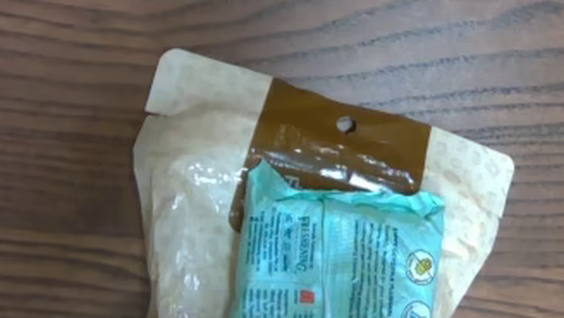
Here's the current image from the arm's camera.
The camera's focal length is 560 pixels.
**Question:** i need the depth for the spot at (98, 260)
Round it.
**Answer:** 9 in.

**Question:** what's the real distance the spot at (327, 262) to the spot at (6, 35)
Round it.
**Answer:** 6 in.

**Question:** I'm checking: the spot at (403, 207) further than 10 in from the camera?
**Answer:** No.

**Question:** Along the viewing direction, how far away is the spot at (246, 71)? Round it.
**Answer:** 9 in.

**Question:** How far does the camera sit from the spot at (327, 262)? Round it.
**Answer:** 8 in.

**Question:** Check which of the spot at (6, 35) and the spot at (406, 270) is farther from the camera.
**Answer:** The spot at (6, 35).

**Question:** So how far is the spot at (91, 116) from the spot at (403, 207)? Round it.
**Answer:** 5 in.

